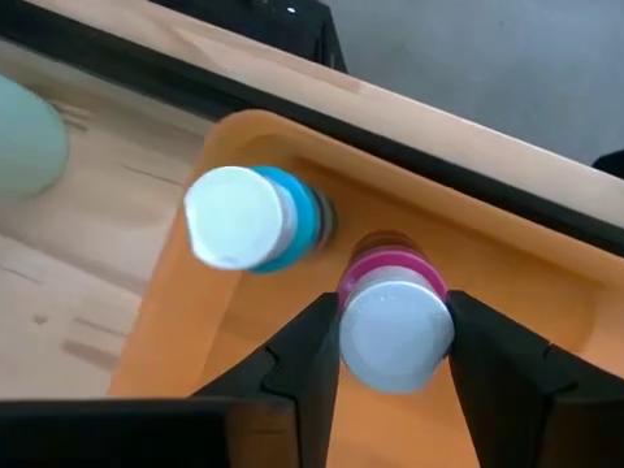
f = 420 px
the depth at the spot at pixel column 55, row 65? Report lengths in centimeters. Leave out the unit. 23
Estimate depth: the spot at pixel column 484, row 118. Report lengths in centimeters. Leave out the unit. 93
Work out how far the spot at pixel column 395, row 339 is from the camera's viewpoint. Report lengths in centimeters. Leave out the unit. 10
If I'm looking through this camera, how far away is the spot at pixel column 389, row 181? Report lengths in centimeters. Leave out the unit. 16
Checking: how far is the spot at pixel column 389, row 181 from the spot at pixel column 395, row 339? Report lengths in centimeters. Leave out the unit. 8
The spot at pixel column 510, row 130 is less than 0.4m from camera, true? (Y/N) N
